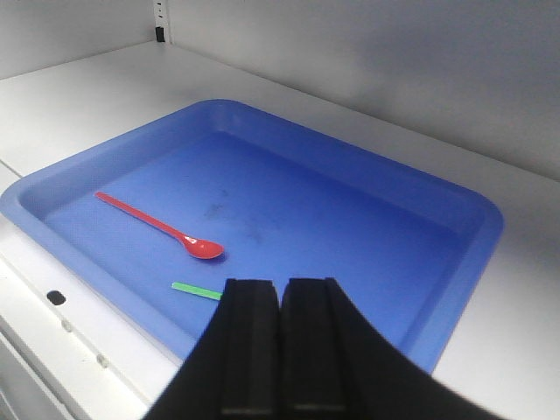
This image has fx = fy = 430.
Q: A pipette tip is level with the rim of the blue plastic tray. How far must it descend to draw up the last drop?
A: 1.1 in.
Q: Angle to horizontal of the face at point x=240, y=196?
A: 1 degree.
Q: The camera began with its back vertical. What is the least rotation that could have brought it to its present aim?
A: 38 degrees.
